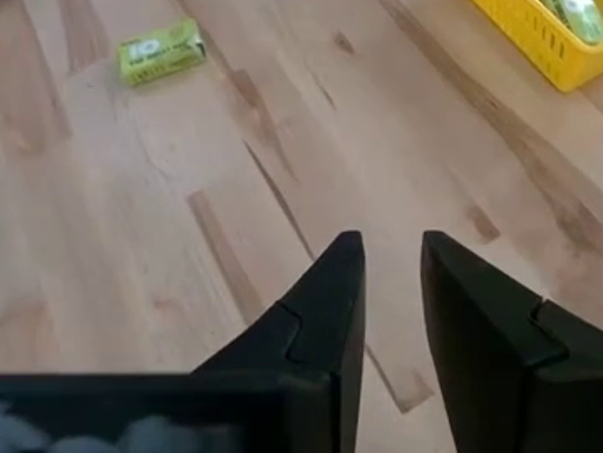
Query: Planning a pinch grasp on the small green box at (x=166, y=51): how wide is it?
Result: Approx. 2.8 cm.
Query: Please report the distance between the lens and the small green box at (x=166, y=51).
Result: Approx. 33.8 cm.
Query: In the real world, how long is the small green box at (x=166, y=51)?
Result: Approx. 5.3 cm.
